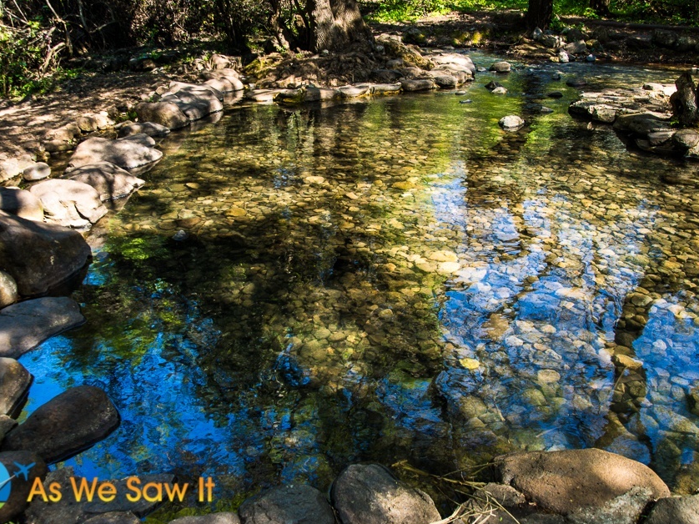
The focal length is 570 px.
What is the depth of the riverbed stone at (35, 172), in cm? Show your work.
Opposite edges: (22, 173), (51, 169)
Physical size ≈ 36.2 cm
Size in pixels = √((51 - 22)² + (173 - 169)²) = 29 px
Distance from the camera = focal length · physical size / size in pixels = 570 · 36.2 / 29 = 711.5 cm
